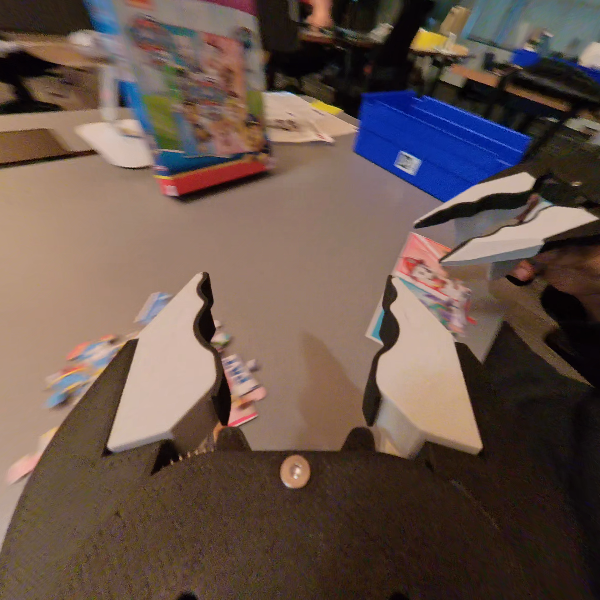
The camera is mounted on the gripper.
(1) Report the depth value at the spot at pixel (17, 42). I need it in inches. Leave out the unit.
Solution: 9.6
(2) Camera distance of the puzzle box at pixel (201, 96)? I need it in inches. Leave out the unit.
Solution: 12.4
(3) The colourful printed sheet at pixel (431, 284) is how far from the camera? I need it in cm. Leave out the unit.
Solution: 33.4
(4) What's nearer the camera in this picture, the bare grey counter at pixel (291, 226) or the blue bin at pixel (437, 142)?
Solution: bare grey counter
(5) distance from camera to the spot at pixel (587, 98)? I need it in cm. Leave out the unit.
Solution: 106.0
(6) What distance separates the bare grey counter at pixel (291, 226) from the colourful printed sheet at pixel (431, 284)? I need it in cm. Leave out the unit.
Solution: 20.7
